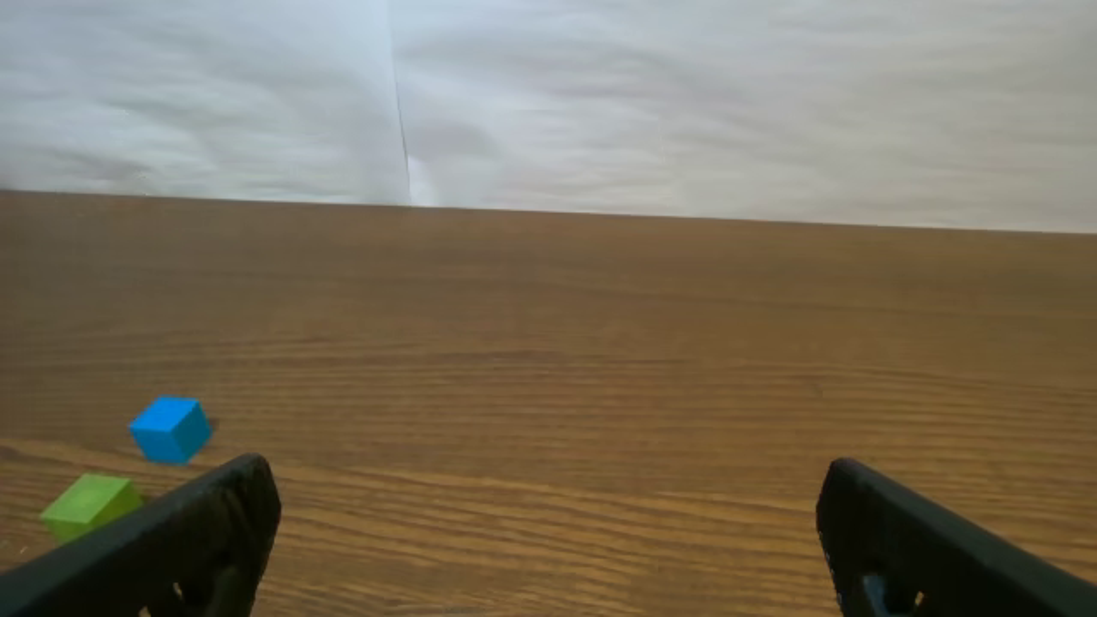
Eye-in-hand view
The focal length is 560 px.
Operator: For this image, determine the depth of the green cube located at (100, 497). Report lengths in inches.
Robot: 10.7 in.
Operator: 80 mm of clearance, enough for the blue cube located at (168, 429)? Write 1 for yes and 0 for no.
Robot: 1
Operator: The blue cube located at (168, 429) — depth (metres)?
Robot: 0.316 m.
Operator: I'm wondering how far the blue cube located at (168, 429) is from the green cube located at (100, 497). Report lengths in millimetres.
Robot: 50 mm.
